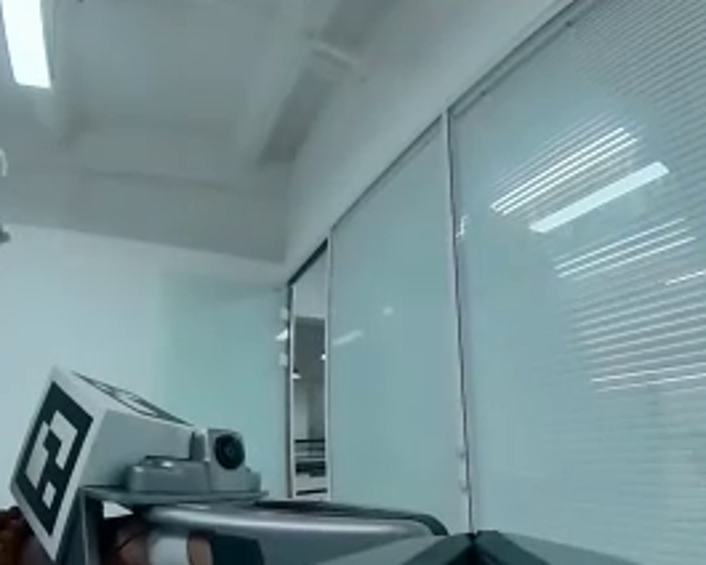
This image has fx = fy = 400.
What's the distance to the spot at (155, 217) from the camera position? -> About 3.26 m.
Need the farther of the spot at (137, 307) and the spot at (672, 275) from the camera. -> the spot at (137, 307)
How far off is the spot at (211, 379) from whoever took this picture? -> Roughly 3.05 m.
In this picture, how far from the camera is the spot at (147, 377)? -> Roughly 2.89 m.
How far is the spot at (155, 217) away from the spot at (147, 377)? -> My estimate is 1.22 m.
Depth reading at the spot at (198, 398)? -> It's about 2.97 m away.
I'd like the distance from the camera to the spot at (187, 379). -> Estimated at 2.99 m.
